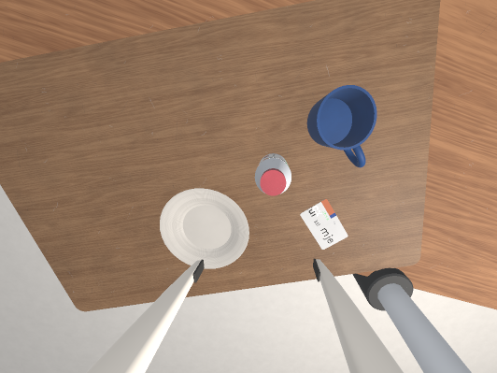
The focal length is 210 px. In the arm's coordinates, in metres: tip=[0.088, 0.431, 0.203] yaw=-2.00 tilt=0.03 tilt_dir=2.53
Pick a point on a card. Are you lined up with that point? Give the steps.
Card: at (324, 224)
Where the gripper would land: (267, 186)
Gap right in the picture ≈ 0.100 m
Gap up in the picture ≈ -0.071 m
Picture right, in the arm's axes = (cos(yaw), sin(yaw)) = (cos(-2.00), sin(-2.00)) = (-0.416, -0.909)
Picture up, in the arm's axes = (-sin(yaw), cos(yaw)) = (0.909, -0.416)
Move = gap right * picture right + gap up * picture up = 0.100 * (-0.416, -0.909) + (-0.071) * (0.909, -0.416) = (-0.106, -0.061) m
New position = tip + move = (0.088, 0.431) + (-0.106, -0.061) = (-0.018, 0.370) m
Distance to move = sqrt((-0.106)^2 + (-0.061)^2) = 0.122 m
Lined up (within 0.02 m)? 0.122 >= 0.02, so no
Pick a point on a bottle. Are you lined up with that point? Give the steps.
Bottle: at (273, 176)
Where the gripper would land: (267, 186)
Gap right in the picture ≈ 0.009 m
Gap up in the picture ≈ 0.038 m
Picture right, in the arm's axes = (cos(yaw), sin(yaw)) = (cos(-2.00), sin(-2.00)) = (-0.416, -0.909)
Picture up, in the arm's axes = (-sin(yaw), cos(yaw)) = (0.909, -0.416)
Move = gap right * picture right + gap up * picture up = 0.009 * (-0.416, -0.909) + 0.038 * (0.909, -0.416) = (0.031, -0.024) m
New position = tip + move = (0.088, 0.431) + (0.031, -0.024) = (0.119, 0.407) m
Distance to move = sqrt(0.031^2 + (-0.024)^2) = 0.039 m
Lined up (within 0.02 m)? 0.039 >= 0.02, so no
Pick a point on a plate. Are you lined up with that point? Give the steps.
Plate: at (204, 228)
Where the gripper would land: (267, 186)
Gap right in the picture ≈ -0.114 m
Gap up in the picture ≈ -0.075 m
Picture right, in the arm's axes = (cos(yaw), sin(yaw)) = (cos(-2.00), sin(-2.00)) = (-0.416, -0.909)
Picture up, in the arm's axes = (-sin(yaw), cos(yaw)) = (0.909, -0.416)
Move = gap right * picture right + gap up * picture up = -0.114 * (-0.416, -0.909) + (-0.075) * (0.909, -0.416) = (-0.021, 0.135) m
New position = tip + move = (0.088, 0.431) + (-0.021, 0.135) = (0.067, 0.566) m
Distance to move = sqrt((-0.021)^2 + 0.135^2) = 0.137 m
Lined up (within 0.02 m)? 0.137 >= 0.02, so no
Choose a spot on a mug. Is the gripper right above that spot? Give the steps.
Mug: at (344, 121)
Where the gripper would land: (267, 186)
Gap right in the picture ≈ 0.116 m
Gap up in the picture ≈ 0.102 m
Picture right, in the arm's axes = (cos(yaw), sin(yaw)) = (cos(-2.00), sin(-2.00)) = (-0.416, -0.909)
Picture up, in the arm's axes = (-sin(yaw), cos(yaw)) = (0.909, -0.416)
Move = gap right * picture right + gap up * picture up = 0.116 * (-0.416, -0.909) + 0.102 * (0.909, -0.416) = (0.044, -0.148) m
New position = tip + move = (0.088, 0.431) + (0.044, -0.148) = (0.132, 0.283) m
Distance to move = sqrt(0.044^2 + (-0.148)^2) = 0.154 m
Lined up (within 0.02 m)? 0.154 >= 0.02, so no
